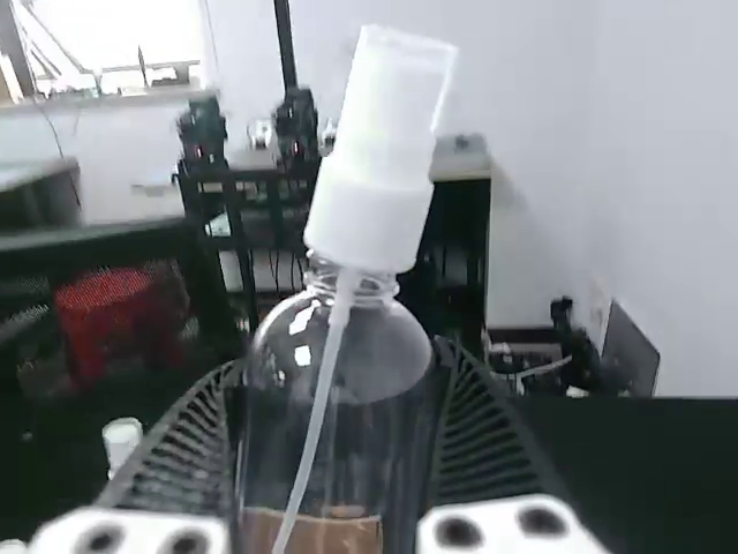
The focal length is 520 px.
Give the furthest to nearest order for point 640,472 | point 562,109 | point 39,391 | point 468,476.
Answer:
point 562,109 → point 39,391 → point 640,472 → point 468,476

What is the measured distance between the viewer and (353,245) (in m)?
0.101

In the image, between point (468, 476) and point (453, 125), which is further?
point (453, 125)

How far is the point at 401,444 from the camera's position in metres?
0.108

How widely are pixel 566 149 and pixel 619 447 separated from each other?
5.088 ft

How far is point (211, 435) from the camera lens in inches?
3.85

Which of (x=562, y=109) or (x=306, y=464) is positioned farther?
(x=562, y=109)

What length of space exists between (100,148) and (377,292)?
2.401 meters

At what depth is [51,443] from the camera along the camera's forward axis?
457 millimetres

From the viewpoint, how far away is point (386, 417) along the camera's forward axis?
0.107 metres

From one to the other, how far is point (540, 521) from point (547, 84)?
185.6 centimetres

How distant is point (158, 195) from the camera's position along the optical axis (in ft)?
7.337

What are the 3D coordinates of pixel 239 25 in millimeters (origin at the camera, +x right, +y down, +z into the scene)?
(-450, -900, 1923)

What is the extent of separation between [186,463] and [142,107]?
2.271 m

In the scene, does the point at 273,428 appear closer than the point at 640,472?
Yes

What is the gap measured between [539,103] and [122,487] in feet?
6.140

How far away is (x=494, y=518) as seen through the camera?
76mm

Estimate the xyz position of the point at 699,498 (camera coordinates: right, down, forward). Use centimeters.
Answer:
(21.8, 14.6, 33.8)

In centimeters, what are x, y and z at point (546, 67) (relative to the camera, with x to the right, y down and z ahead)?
(59.4, -66.3, 170.4)

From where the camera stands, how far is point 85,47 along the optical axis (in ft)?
6.733

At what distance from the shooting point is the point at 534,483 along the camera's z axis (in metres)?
0.084

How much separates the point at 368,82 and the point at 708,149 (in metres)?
1.055

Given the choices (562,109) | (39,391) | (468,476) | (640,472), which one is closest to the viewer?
(468,476)
